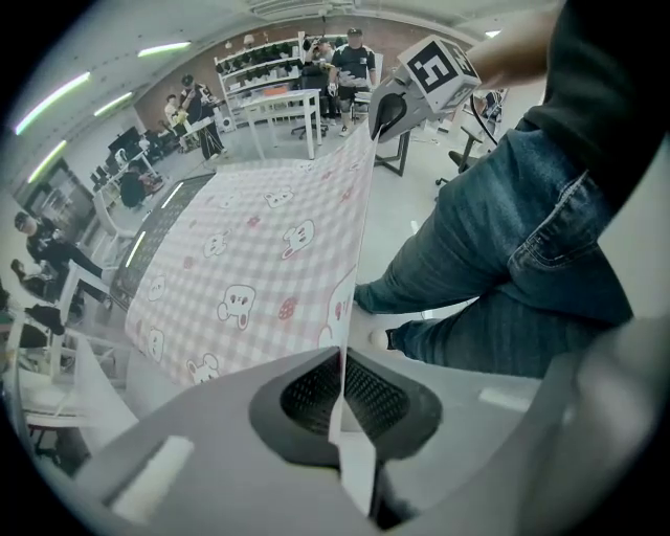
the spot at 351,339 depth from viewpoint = 90.1 centimetres.
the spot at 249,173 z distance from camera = 48.7 centimetres.
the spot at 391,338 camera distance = 81.3 centimetres.
